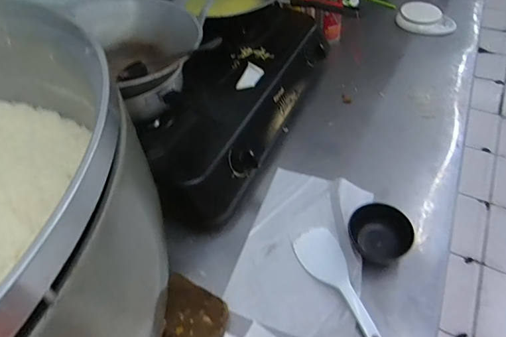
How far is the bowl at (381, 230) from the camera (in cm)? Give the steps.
Edge pixels: (348, 234), (414, 234)
Physical size ≈ 10.4 cm
Apparent size = 414 - 348 = 66 px
Focal length ≈ 380 px
Distance = focal length · physical size / apparent size = 380 · 10.4 / 66 = 59.9 cm
